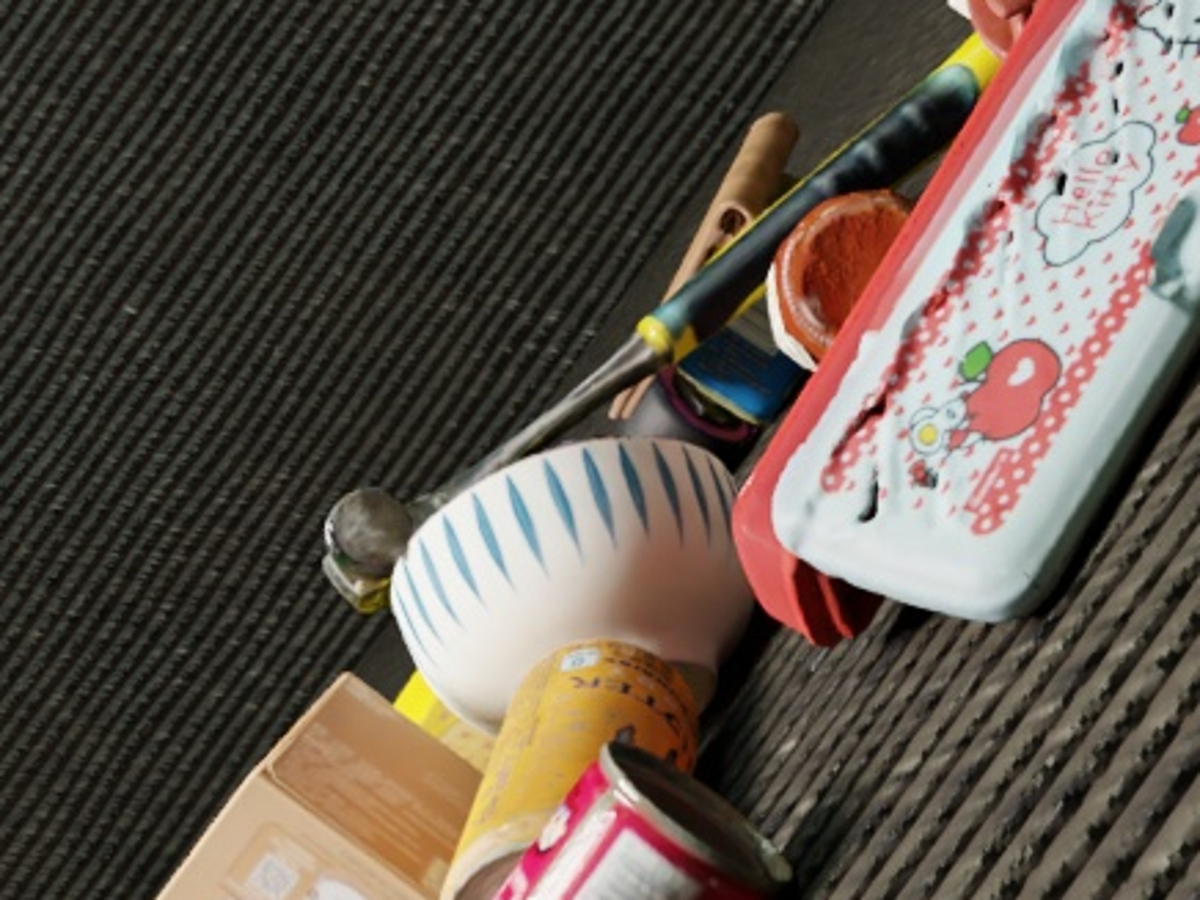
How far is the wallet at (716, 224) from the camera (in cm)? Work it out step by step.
Endpoints: (784, 113), (621, 421)
Physical size ≈ 14.4 cm
Size in pixels = sqrt((784 - 621)^2 + (421 - 113)^2) = 348 px
Focal length ≈ 2530 px
Depth = focal length * physical size / size in pixels = 2530 * 14.4 / 348 = 104.7 cm
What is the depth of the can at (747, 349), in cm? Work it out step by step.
Endpoints: (764, 290), (672, 389)
Physical size ≈ 5.9 cm
Size in pixels = sqrt((764 - 672)^2 + (389 - 290)^2) = 135 px
Depth = focal length * physical size / size in pixels = 2530 * 5.9 / 135 = 110.6 cm
